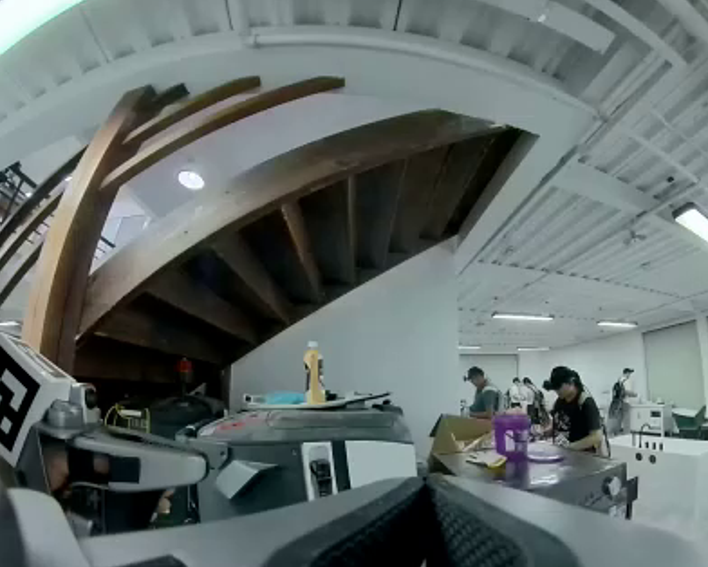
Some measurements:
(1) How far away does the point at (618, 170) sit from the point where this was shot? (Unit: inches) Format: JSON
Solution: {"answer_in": 54.1}
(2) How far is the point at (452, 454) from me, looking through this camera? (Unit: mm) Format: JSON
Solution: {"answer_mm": 970}
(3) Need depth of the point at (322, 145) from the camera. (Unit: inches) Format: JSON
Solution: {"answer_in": 41.2}
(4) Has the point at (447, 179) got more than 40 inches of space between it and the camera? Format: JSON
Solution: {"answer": true}
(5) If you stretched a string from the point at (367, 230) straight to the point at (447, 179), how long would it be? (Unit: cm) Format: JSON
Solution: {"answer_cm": 57.3}
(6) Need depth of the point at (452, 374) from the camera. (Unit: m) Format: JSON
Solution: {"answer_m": 1.976}
